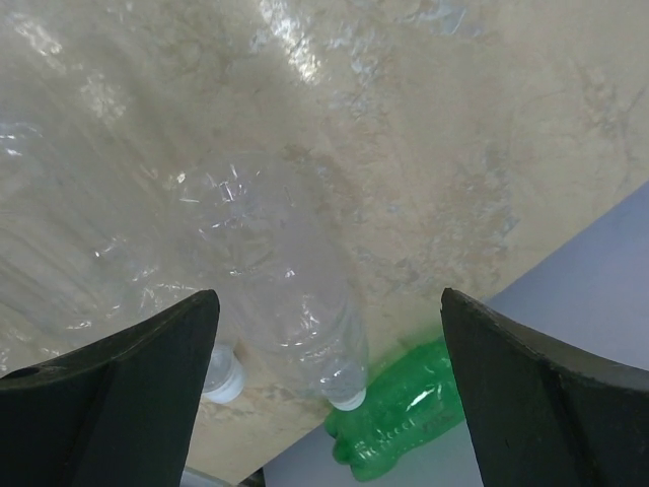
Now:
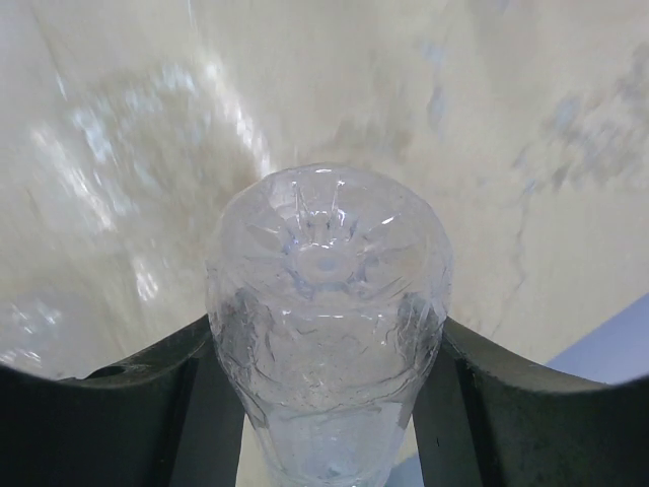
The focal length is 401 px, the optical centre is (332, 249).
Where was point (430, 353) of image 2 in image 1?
on the gripper
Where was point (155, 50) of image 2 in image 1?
out of view
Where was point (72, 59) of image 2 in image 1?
out of view
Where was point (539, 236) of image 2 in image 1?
out of view
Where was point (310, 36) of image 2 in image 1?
out of view
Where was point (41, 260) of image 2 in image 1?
out of view
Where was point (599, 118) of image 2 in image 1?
out of view
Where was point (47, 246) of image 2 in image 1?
out of view
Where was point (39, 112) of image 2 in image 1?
out of view
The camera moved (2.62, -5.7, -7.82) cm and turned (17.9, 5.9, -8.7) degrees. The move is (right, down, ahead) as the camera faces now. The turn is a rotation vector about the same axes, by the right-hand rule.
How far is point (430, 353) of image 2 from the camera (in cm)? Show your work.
Match in image 1: it moves with the camera, so can't triangulate
Depth ~ 10.1 cm
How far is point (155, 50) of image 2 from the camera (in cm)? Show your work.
Match in image 1: out of view, so can't triangulate
Depth ~ 23.3 cm
